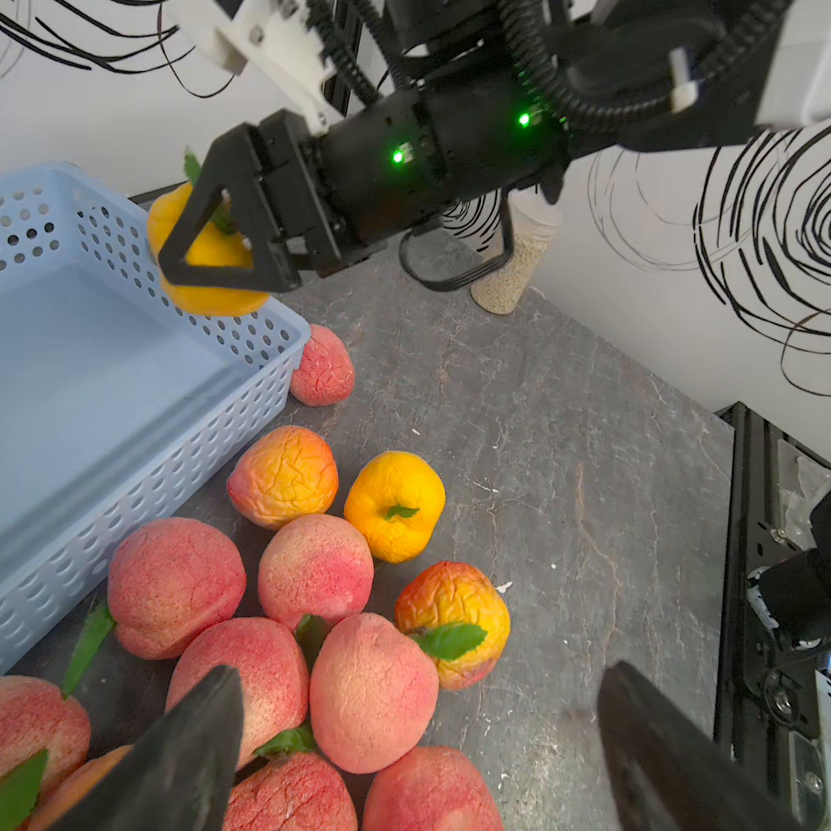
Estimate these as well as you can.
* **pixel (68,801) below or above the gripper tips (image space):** below
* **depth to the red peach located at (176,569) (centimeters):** 24.1
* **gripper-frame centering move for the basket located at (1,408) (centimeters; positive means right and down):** [-29.0, 5.1]
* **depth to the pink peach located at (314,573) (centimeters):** 26.1
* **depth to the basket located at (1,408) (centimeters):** 32.3
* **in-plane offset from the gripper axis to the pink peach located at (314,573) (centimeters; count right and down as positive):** [-5.8, 10.2]
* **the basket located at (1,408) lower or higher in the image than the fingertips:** higher
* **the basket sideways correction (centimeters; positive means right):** -29.0
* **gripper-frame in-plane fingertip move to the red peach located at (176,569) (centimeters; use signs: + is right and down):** [-12.6, 8.6]
